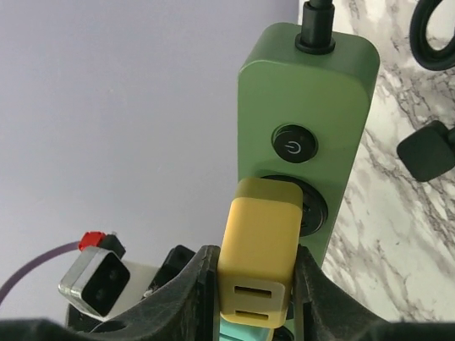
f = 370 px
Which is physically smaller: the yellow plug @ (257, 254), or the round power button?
round power button
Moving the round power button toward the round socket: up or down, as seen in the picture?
down
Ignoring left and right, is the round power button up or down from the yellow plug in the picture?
up
